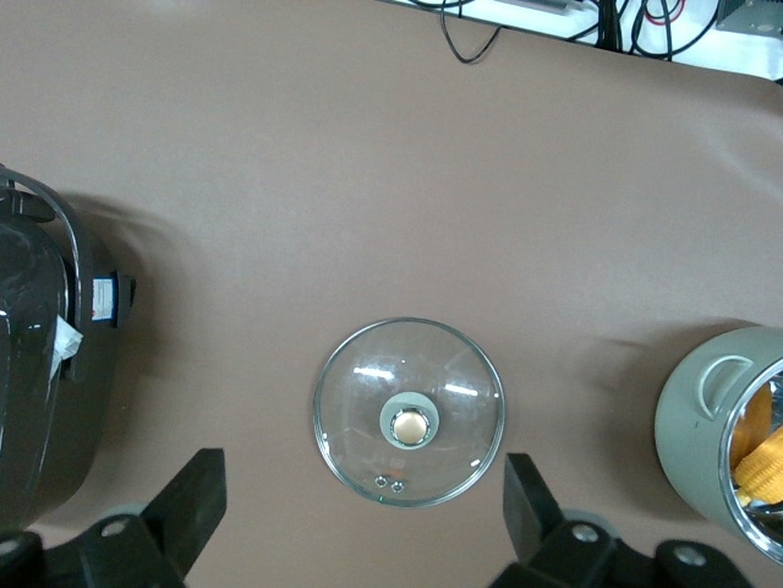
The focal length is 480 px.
[INFO] camera range to the lid seen at x=409, y=409: 54.3 centimetres
[INFO] the lid seen at x=409, y=409 breadth: 23.8 centimetres
